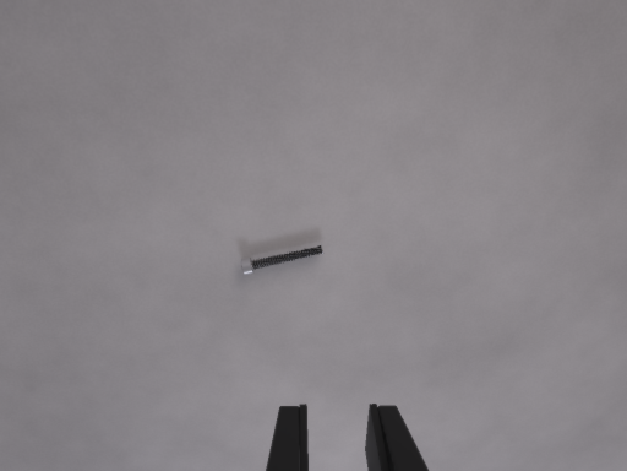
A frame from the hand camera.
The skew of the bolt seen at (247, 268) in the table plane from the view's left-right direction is 11°.
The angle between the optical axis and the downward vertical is 33°.
